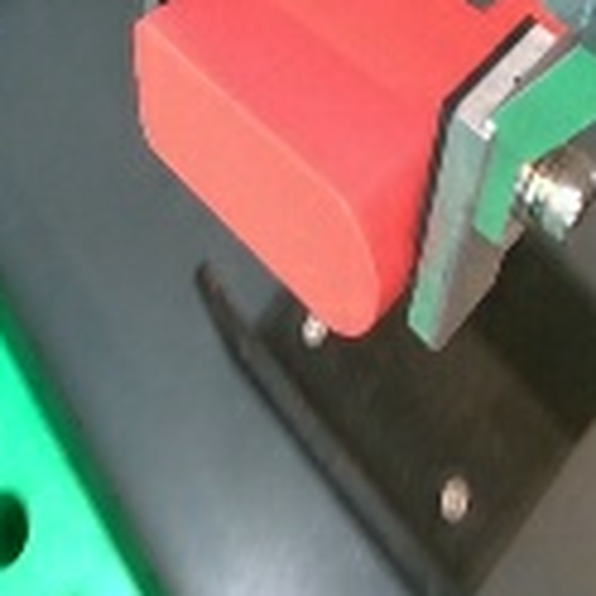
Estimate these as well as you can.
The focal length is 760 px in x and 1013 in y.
camera to the point at (x=334, y=228) longer than camera to the point at (x=127, y=579)? Answer yes or no.
No
checking depth order, the point at (x=420, y=40) or the point at (x=583, y=314) nearer the camera? Answer in a sentence.
The closer one is the point at (x=420, y=40).
What's the distance from my viewpoint to the point at (x=478, y=535), in cm? Tell me briefly.
28.9 cm, roughly.
At what distance from the camera does the point at (x=98, y=492) appear, in cm? Tell me briefly.
28.8 cm or so.
Where along the depth axis is the point at (x=454, y=415), counting from the camera, in cm? Answer in a sentence.
The point at (x=454, y=415) sits about 30.3 cm away.
Find the distance between the point at (x=98, y=492) and the point at (x=454, y=415). (in cm) Tell me briefly.
Looks like 14.2 cm.
For the log: distance between the point at (x=127, y=579) and the point at (x=478, y=535), in cm? Tell me briefly.
Approximately 13.2 cm.
